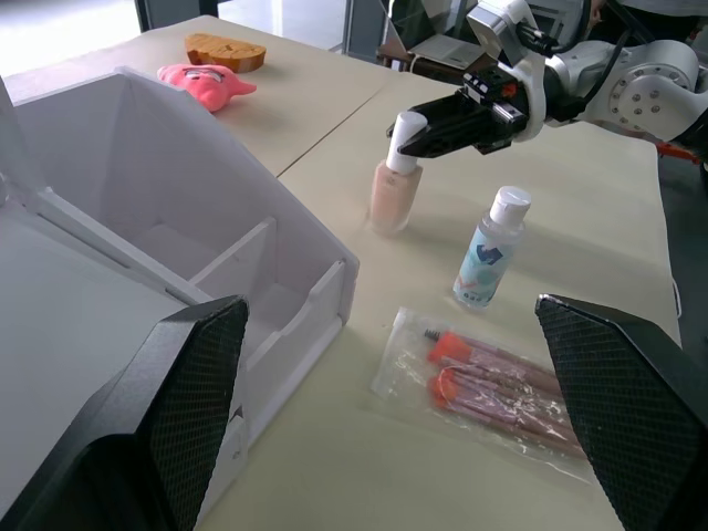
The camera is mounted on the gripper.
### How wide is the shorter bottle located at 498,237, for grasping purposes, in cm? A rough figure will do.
3 centimeters

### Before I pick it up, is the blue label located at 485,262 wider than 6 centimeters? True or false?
false

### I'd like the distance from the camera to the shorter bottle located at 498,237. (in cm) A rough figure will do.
30 centimeters

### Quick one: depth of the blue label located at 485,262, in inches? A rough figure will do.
12 inches

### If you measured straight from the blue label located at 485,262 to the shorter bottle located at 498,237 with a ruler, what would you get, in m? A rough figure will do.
0.02 meters

